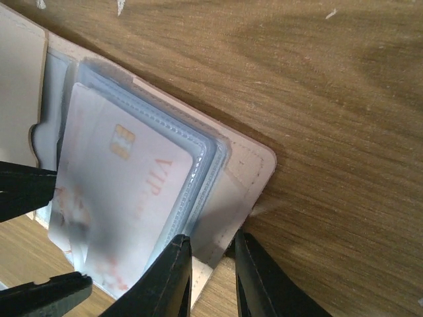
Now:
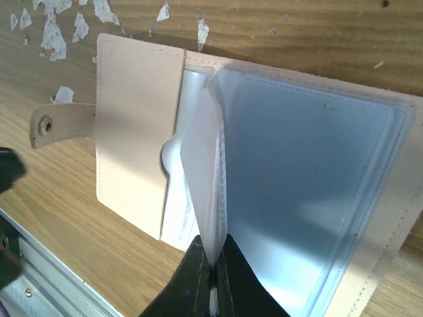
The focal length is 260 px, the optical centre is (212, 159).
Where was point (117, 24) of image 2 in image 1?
out of view
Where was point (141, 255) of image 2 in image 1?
hidden
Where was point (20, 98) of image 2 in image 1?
out of view
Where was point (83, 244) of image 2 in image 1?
[17, 256]
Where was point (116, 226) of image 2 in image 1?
hidden
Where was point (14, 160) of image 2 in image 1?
moved
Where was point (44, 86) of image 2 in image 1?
out of view
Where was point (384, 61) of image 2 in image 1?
[337, 9]
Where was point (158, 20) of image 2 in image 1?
out of view
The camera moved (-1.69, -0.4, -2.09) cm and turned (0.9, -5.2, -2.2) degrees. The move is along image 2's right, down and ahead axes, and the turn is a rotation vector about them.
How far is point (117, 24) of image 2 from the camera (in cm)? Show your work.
Same point in image 1: out of view, so can't triangulate
Depth ~ 13.9 cm
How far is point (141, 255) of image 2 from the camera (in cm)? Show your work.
Same point in image 1: hidden, so can't triangulate
Depth ~ 17.4 cm
